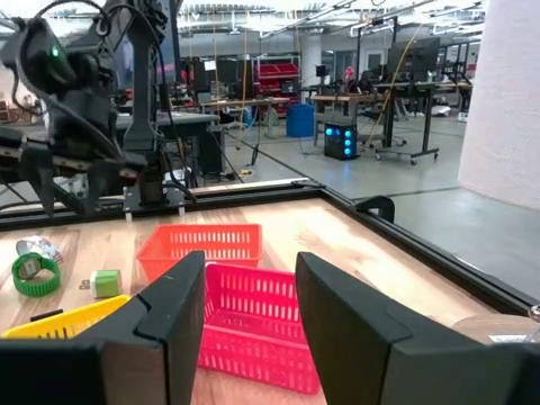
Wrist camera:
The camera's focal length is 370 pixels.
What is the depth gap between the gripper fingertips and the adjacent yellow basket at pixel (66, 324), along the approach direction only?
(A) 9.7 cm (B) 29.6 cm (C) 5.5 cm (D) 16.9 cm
D
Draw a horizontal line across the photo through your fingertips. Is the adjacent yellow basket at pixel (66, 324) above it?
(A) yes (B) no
B
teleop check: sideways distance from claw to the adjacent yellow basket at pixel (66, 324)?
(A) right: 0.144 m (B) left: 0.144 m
B
